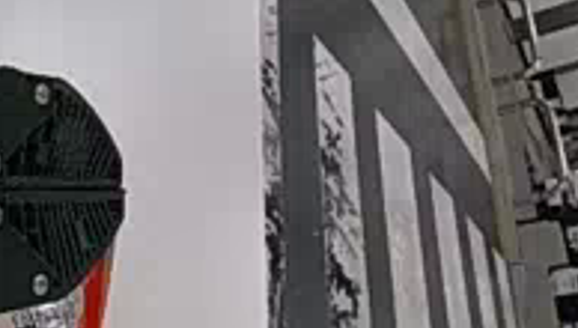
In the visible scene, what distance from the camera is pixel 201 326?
42.4 cm

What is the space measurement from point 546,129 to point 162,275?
37.293ft

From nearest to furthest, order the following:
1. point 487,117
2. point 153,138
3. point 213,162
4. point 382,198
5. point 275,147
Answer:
1. point 153,138
2. point 213,162
3. point 275,147
4. point 382,198
5. point 487,117

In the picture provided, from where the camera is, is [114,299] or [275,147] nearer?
[114,299]

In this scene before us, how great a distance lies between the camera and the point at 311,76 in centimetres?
277.3

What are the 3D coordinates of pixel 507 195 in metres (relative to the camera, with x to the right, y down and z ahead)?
(2.220, 0.319, 6.435)

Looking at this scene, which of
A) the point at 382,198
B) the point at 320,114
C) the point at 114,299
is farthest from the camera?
the point at 382,198

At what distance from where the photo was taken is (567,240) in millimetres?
8414

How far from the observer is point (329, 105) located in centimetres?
288.2

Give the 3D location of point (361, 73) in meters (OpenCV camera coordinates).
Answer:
(0.390, -0.478, 3.428)

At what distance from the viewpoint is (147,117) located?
0.429 metres

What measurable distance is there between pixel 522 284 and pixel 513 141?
6.429ft

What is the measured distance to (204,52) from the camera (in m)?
0.516

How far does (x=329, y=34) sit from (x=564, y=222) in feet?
20.976

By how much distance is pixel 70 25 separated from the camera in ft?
1.264

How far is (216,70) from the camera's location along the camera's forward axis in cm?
52.4

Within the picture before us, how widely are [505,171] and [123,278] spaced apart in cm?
663.4

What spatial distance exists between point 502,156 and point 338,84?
13.469 ft

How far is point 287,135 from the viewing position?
241.9 centimetres

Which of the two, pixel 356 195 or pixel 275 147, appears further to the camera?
pixel 356 195

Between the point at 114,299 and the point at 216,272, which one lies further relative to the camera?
the point at 216,272

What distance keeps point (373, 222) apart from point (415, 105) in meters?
1.555

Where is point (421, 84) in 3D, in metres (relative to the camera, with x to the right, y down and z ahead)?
(0.962, -0.568, 4.654)
